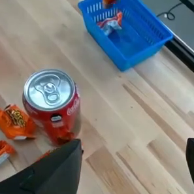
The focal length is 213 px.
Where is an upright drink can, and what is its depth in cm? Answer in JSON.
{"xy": [51, 106], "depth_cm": 22.7}
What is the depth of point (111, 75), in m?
0.40
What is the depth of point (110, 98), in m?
0.38
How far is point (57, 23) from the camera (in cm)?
43.6
